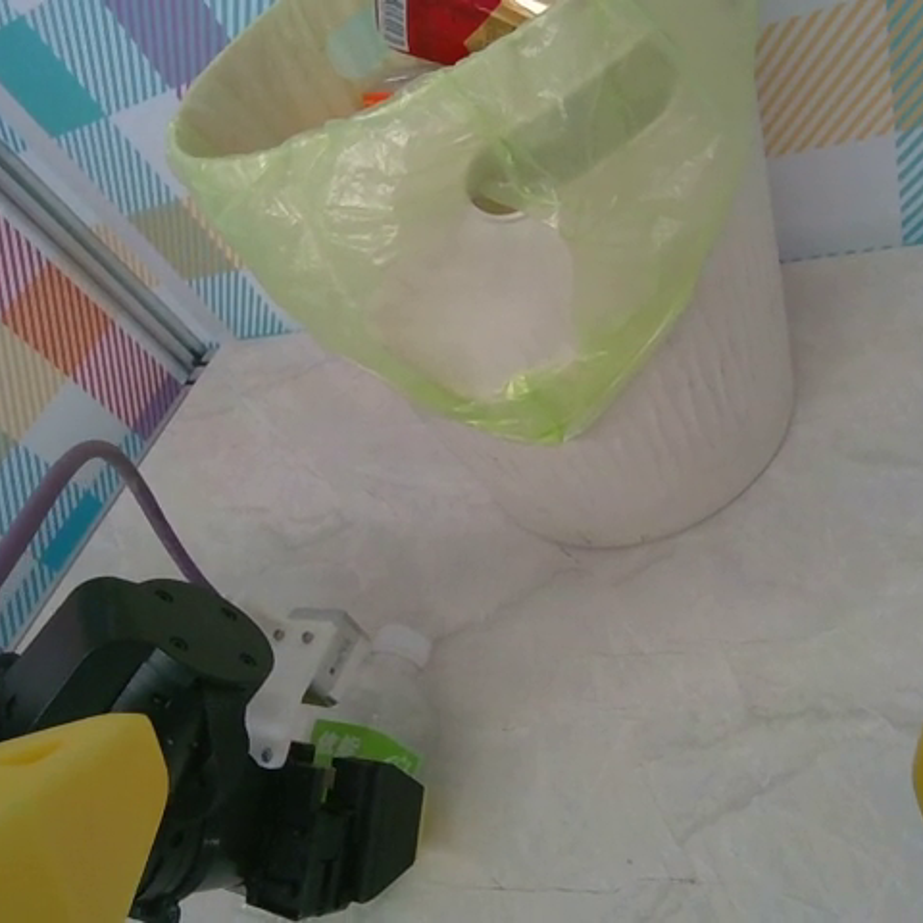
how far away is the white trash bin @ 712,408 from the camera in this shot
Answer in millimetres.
around 388 mm

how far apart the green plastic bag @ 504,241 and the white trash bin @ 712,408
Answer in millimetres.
around 162 mm

